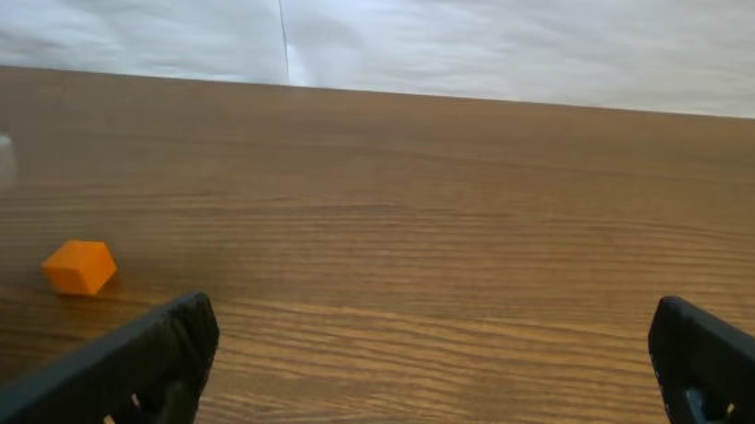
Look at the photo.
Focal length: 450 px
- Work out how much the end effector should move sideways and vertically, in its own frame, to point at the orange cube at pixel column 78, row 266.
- left: 9.5 in, down: 4.7 in
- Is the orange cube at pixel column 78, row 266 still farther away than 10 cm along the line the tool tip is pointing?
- yep
